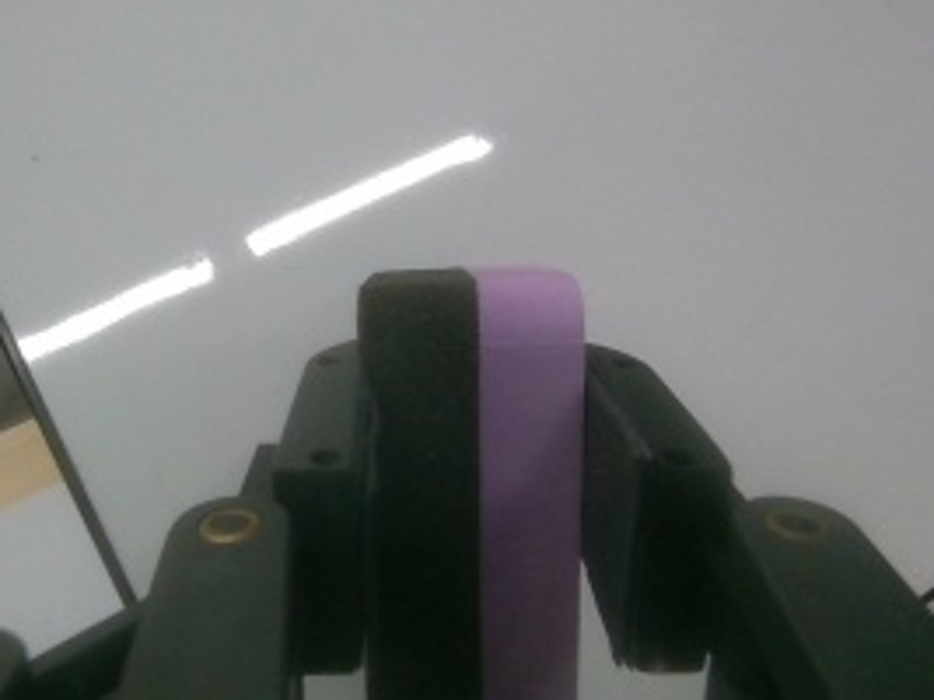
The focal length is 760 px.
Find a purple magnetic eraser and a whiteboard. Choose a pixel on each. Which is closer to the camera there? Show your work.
Purple magnetic eraser: pixel (529, 309), depth: about 9.4 cm
Whiteboard: pixel (799, 131), depth: about 24.5 cm
Comparison: 9.4 < 24.5
Closer to the camera: purple magnetic eraser
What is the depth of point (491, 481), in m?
0.093
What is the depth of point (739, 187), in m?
0.235
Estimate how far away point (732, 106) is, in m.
0.239
